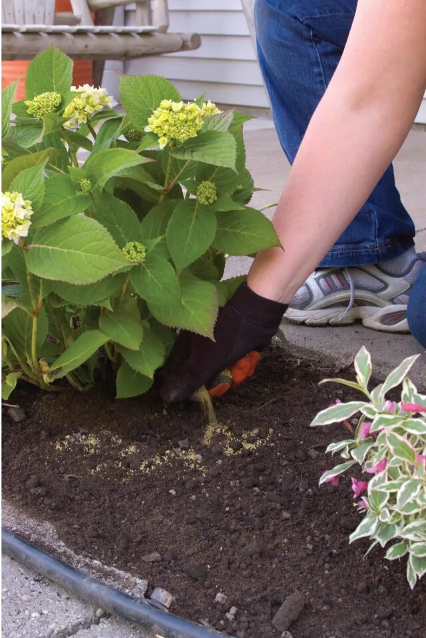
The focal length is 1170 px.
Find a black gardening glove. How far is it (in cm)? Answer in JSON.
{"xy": [226, 347], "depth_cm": 165.7}
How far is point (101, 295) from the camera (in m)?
1.505
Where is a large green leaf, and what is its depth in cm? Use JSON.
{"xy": [74, 252], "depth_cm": 140.0}
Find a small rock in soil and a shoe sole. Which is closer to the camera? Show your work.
Small rock in soil: at (289, 611), depth ≈ 133.7 cm
Shoe sole: at (357, 313), depth ≈ 214.5 cm
Compare the depths: 133.7 < 214.5
Closer to the camera: small rock in soil
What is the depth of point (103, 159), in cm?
146.4
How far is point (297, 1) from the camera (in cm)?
206.5
